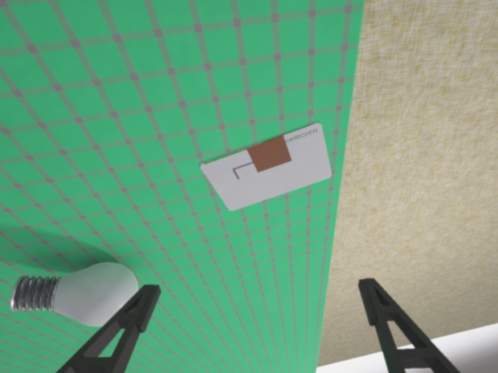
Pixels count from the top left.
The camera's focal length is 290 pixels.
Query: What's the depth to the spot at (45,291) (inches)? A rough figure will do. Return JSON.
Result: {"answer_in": 9}
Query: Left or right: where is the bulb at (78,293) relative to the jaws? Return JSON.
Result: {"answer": "left"}
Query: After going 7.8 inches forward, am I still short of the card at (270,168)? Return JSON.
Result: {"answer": false}
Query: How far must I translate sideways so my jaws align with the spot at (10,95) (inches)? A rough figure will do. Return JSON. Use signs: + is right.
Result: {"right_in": -5}
